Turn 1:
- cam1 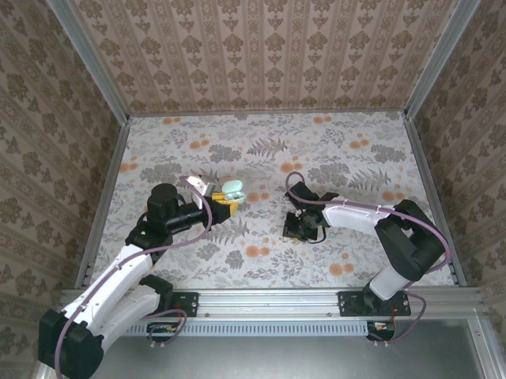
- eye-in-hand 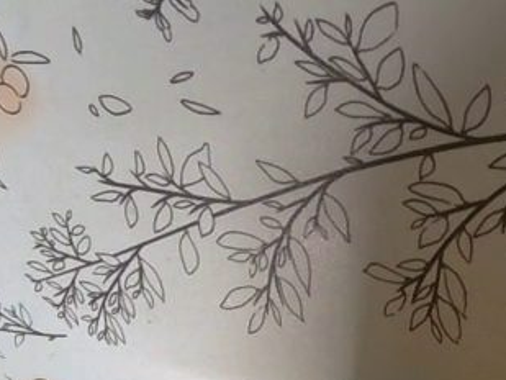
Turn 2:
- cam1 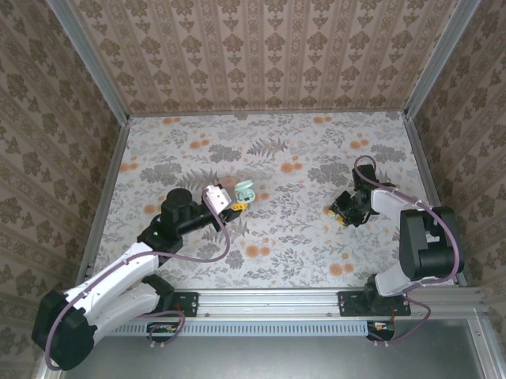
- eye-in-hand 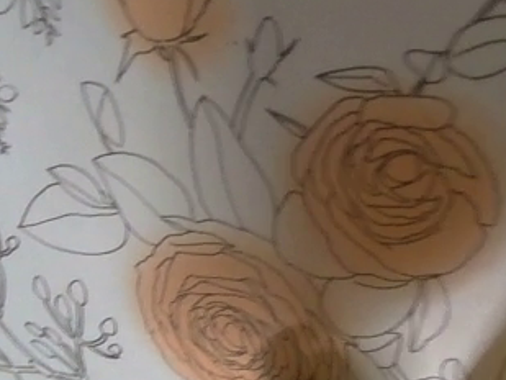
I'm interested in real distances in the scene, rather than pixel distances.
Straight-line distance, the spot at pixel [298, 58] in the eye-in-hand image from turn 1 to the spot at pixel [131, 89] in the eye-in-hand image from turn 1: 0.03 meters.
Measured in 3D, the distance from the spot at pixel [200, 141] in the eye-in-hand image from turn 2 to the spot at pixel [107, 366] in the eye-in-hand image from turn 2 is 0.06 meters.
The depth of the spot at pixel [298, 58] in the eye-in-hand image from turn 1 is 0.08 meters.
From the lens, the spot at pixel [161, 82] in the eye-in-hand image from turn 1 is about 0.09 meters away.
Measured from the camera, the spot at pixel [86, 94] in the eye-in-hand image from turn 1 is 0.10 meters away.
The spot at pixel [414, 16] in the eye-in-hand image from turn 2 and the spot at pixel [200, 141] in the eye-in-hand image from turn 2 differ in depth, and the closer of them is the spot at pixel [414, 16] in the eye-in-hand image from turn 2.
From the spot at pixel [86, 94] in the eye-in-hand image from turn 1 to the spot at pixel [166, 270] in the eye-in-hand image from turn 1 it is 0.03 meters.
